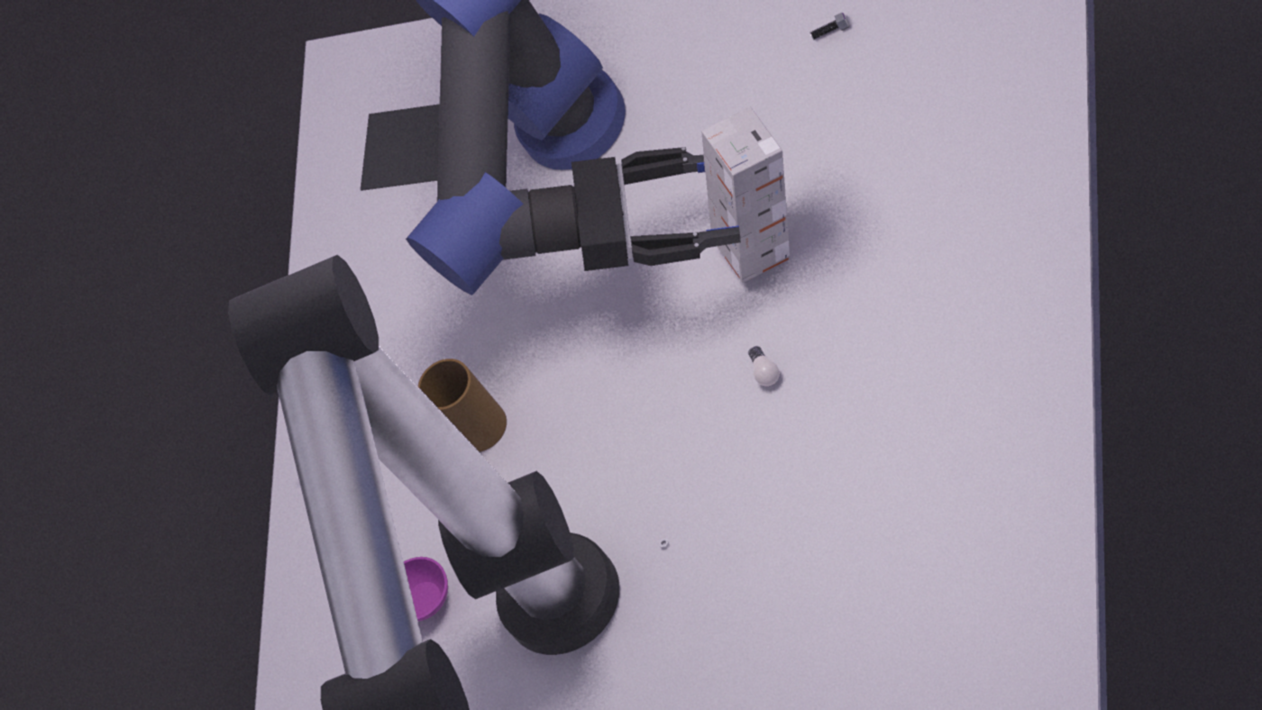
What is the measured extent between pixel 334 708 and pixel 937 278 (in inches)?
41.72

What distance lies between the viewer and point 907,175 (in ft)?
17.737

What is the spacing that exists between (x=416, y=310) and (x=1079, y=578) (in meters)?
0.937

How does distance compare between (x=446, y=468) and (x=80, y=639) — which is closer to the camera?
(x=446, y=468)

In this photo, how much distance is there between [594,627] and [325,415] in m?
0.702

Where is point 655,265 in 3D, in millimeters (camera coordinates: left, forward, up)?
(-28, 5299, 101)

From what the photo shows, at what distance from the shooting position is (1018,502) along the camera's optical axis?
515.2 centimetres

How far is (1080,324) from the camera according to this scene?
5.229 m

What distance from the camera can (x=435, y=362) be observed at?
5388 millimetres

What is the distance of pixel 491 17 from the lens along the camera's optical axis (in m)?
5.304

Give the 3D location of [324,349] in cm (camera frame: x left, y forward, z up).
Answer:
(30.5, 465.8, 0.6)

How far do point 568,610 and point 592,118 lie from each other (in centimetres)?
64.7

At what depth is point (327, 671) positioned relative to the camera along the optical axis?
5.378 m

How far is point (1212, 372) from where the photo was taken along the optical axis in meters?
5.872

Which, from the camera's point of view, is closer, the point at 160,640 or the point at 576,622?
the point at 576,622

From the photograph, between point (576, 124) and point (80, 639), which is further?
point (80, 639)

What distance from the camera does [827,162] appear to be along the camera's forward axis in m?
5.455

